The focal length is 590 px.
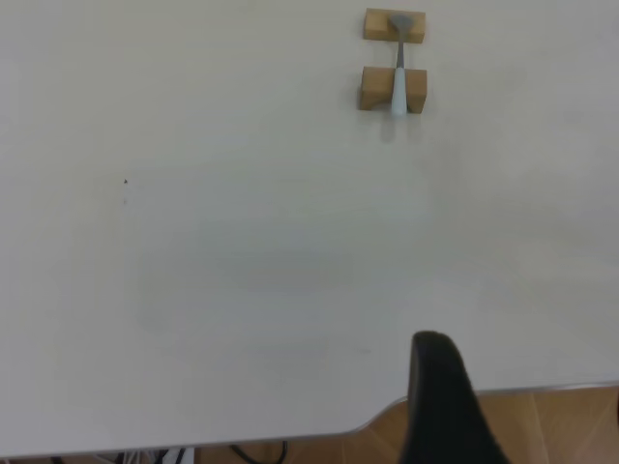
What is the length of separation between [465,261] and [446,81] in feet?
0.639

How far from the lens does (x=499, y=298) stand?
1.637 feet

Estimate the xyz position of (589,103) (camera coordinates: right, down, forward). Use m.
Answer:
(0.267, -0.132, 0.584)

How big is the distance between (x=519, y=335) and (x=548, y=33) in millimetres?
333

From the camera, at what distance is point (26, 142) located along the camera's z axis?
0.558m

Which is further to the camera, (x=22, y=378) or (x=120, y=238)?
(x=120, y=238)

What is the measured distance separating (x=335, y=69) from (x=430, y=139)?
0.123m

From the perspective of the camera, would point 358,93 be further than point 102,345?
Yes

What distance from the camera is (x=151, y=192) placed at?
1.762ft

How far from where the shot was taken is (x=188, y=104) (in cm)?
57.9

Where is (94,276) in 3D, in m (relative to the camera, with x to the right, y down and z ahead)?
(-0.187, 0.032, 0.502)

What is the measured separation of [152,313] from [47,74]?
0.279 meters

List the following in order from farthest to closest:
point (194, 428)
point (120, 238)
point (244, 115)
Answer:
point (244, 115), point (120, 238), point (194, 428)

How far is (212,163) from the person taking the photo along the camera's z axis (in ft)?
1.807

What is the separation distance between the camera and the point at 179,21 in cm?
62.3

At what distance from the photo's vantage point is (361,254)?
0.514 meters

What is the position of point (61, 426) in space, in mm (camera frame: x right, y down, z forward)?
(-192, 142, 452)

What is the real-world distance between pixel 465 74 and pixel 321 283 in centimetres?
26.8

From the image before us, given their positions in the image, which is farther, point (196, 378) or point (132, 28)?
point (132, 28)

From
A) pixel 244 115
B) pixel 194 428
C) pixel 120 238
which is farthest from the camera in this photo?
pixel 244 115

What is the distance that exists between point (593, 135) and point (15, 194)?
0.536 m

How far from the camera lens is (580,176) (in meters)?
0.549

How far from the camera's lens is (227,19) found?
0.625 m
